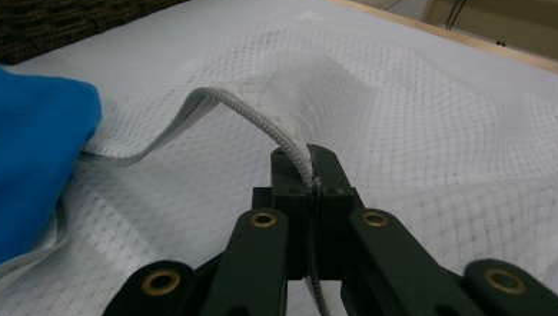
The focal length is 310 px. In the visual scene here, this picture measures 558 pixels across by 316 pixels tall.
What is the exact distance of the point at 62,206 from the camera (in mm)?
159

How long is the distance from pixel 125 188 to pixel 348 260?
0.136 m

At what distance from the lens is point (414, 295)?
0.165ft

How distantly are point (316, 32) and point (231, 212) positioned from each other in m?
0.227

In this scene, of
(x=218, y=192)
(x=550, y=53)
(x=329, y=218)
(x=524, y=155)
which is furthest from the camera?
(x=550, y=53)

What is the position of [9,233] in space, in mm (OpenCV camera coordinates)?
(-119, 34, 138)

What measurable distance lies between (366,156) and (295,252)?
131mm

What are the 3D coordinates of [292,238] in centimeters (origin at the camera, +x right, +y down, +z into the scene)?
(0.4, 2.1, 8.0)

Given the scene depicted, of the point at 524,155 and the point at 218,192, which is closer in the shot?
the point at 218,192

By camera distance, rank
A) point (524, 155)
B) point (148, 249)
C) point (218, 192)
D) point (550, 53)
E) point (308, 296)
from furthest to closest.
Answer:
1. point (550, 53)
2. point (524, 155)
3. point (218, 192)
4. point (148, 249)
5. point (308, 296)

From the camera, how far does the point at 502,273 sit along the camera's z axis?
2.24 inches

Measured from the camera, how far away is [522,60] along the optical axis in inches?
12.87

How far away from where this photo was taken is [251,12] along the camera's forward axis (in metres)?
0.353

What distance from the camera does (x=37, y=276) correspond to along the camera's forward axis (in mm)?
134

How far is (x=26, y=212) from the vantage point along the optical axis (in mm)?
142

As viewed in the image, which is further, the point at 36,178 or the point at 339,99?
the point at 339,99

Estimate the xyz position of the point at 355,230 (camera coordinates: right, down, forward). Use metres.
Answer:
(0.017, 0.016, 0.069)

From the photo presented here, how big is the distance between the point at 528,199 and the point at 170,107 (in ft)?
0.754

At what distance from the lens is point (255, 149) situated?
195 mm

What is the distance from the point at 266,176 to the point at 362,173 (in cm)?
5.8

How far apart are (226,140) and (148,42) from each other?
15.8cm

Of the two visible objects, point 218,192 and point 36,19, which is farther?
point 36,19

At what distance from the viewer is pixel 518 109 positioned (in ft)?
0.813
